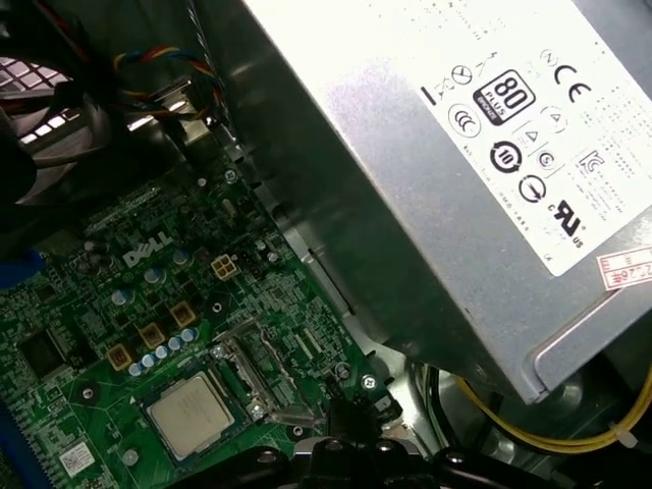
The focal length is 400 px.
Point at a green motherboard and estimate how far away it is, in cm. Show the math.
Pixel: (173, 343)
Opposite edges: (26, 437), (311, 277)
Span in pixels = sqrt((311 - 26)**2 + (437 - 277)**2) = 327 px
True span ~ 15.9 cm
Distance = focal length * true span / span in pixels = 400 * 15.9 / 327 = 19.4 cm
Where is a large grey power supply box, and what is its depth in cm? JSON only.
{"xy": [453, 148], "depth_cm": 8.1}
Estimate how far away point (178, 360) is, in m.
0.203
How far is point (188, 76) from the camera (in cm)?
18.2
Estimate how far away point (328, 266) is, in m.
0.212
